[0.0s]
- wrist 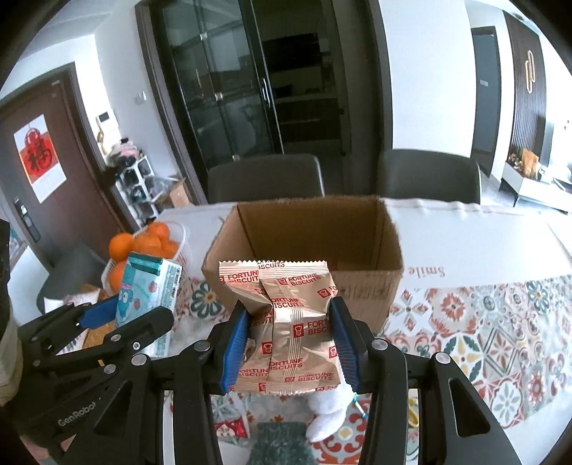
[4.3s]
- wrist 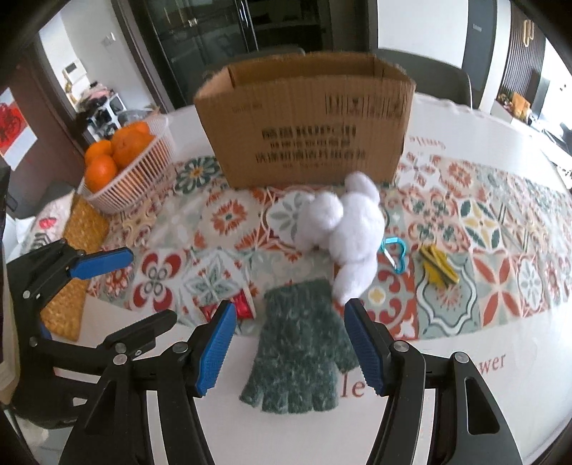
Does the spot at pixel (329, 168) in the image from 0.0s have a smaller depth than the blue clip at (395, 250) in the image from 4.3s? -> Nope
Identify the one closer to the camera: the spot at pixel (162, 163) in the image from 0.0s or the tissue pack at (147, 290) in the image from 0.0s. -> The tissue pack at (147, 290) in the image from 0.0s
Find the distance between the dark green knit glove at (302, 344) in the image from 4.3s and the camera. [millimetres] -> Around 181 mm
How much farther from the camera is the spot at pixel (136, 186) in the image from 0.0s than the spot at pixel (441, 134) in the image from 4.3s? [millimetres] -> 1161 mm
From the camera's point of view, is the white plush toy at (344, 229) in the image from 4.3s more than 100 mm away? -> Yep
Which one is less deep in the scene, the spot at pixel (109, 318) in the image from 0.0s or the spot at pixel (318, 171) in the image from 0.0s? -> The spot at pixel (109, 318) in the image from 0.0s
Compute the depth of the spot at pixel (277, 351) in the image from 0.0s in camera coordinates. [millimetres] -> Around 106 mm
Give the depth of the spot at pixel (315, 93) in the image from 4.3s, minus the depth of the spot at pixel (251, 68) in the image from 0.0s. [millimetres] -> -880 mm
